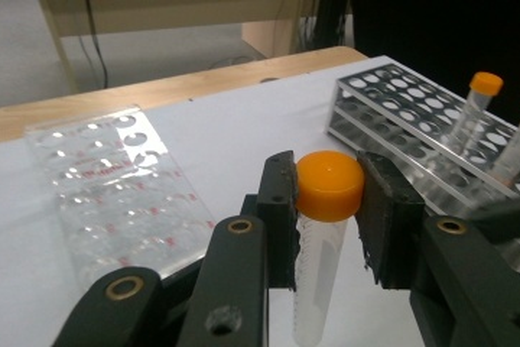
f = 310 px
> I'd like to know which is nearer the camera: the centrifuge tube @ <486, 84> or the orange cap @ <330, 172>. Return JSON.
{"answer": "orange cap"}
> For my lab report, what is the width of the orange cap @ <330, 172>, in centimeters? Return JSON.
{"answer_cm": 1.9}
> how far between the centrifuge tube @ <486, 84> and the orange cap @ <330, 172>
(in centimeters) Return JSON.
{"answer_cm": 23.1}
